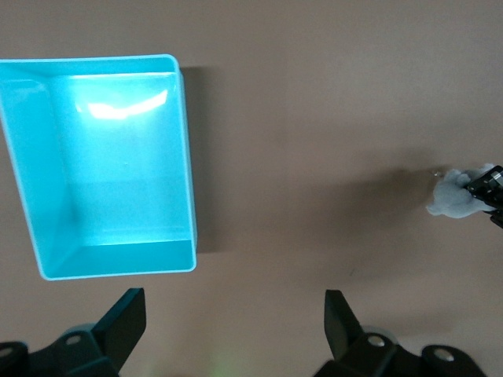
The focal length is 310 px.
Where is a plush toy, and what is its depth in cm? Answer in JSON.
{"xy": [453, 200], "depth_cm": 51.6}
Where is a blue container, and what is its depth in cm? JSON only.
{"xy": [95, 126], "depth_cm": 51.1}
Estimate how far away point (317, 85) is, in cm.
52.0
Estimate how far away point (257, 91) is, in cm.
51.6
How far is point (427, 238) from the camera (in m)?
0.614
